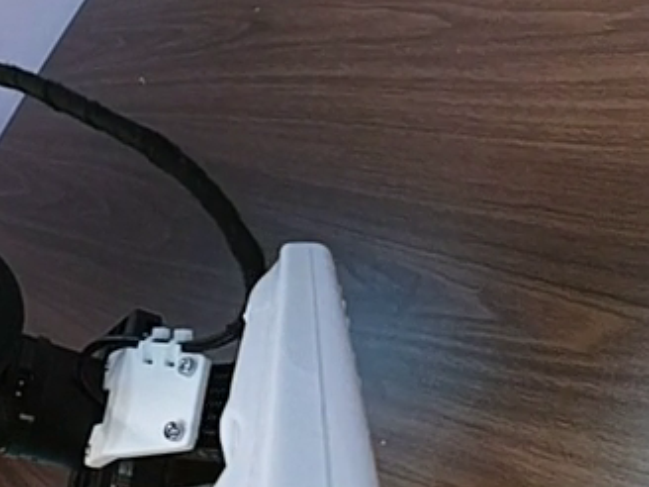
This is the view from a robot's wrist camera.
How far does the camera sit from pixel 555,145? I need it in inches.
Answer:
approx. 13.6 in
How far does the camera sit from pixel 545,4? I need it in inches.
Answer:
approx. 15.3 in
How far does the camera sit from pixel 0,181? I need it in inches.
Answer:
approx. 28.5 in
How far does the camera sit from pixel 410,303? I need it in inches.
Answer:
approx. 14.0 in
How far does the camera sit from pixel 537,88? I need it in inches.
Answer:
approx. 14.4 in
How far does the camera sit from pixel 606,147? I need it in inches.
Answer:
approx. 12.9 in
